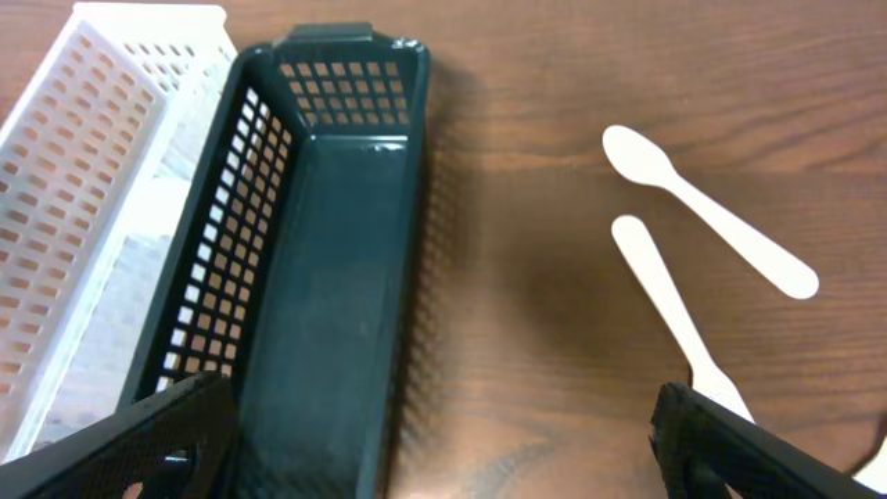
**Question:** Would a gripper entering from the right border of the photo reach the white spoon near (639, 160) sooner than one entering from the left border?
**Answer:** yes

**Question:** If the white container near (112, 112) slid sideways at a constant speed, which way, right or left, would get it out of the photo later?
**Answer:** right

